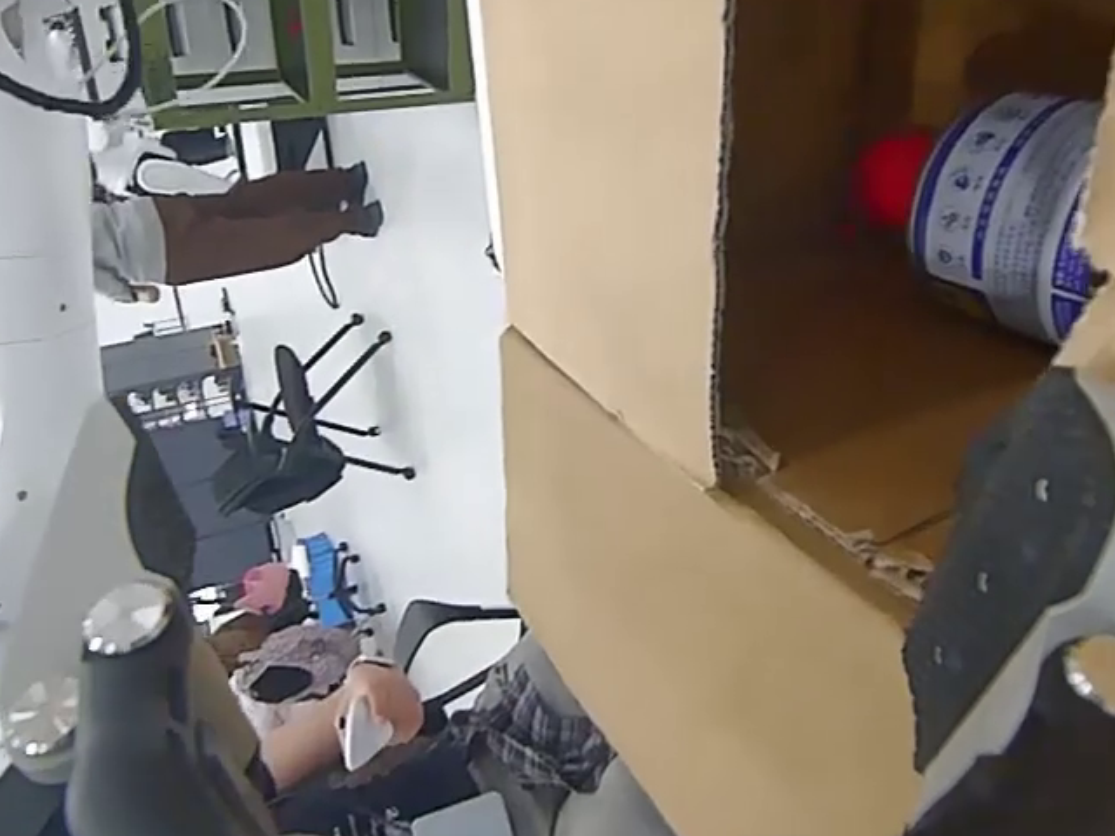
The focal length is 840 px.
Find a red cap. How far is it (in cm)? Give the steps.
Pixel: (894, 176)
Edge pixels: (871, 224), (903, 130)
Apparent size = √((903 − 871)² + (224 − 130)²) = 99 px
Physical size ≈ 3.1 cm
Depth = focal length × physical size / apparent size = 840 × 3.1 / 99 = 26.3 cm
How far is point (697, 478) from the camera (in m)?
0.198
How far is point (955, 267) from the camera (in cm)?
23.0
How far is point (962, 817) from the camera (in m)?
0.064
